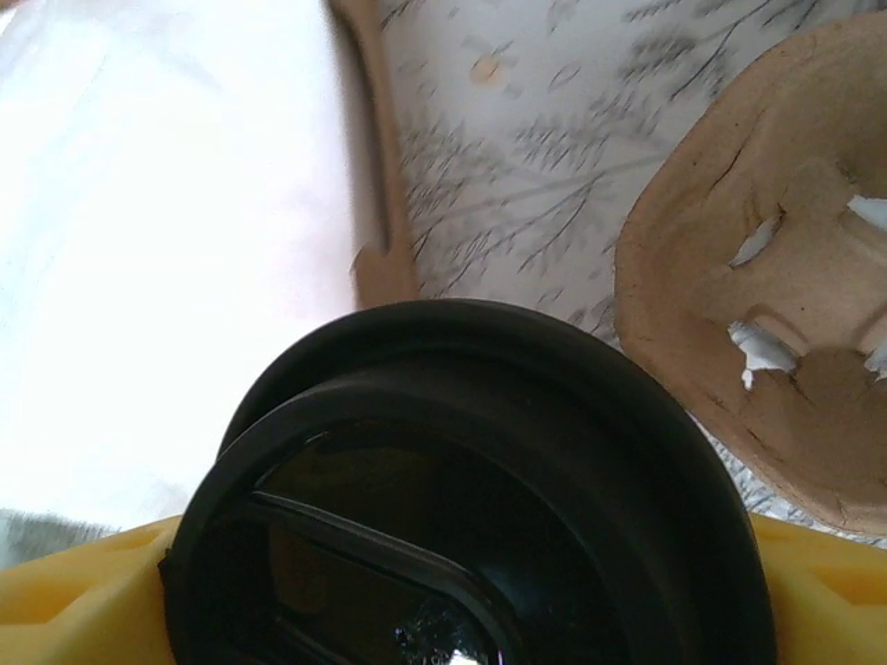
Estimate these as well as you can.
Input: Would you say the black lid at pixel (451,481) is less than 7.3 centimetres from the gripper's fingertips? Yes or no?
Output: yes
